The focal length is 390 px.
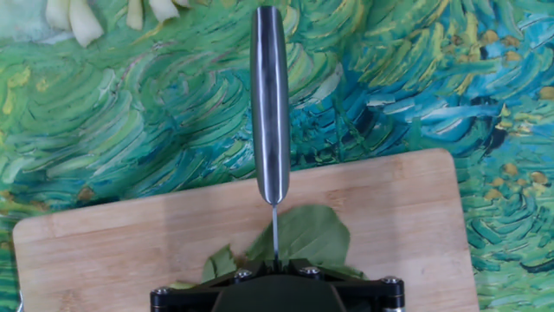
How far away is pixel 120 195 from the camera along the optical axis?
0.294 metres

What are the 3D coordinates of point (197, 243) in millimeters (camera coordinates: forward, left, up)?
(281, 60, -59)

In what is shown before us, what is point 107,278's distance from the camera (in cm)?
28.0

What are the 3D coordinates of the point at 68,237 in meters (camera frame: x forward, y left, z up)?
(0.281, 0.152, -0.055)

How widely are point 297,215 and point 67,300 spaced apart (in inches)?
6.89

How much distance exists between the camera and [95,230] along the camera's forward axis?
28.1 centimetres

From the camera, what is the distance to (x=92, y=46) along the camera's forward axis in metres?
0.296

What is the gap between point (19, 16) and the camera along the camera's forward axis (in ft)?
0.974

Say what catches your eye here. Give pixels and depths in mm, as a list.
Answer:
- knife (269, 95): 167 mm
- leaf (302, 234): 279 mm

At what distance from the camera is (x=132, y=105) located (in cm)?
29.5

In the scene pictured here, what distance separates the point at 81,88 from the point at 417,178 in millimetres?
258

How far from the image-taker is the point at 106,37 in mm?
297

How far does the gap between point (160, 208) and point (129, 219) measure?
0.93 inches

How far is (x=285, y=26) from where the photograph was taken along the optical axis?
29.5cm
